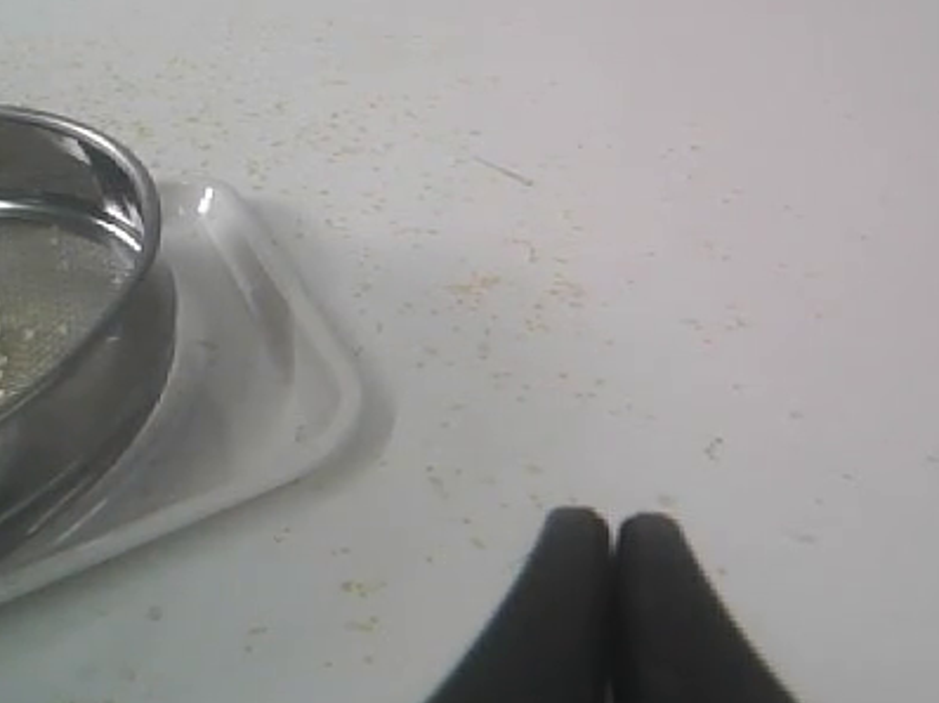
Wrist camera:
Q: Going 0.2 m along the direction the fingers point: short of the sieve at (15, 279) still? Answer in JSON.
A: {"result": true}
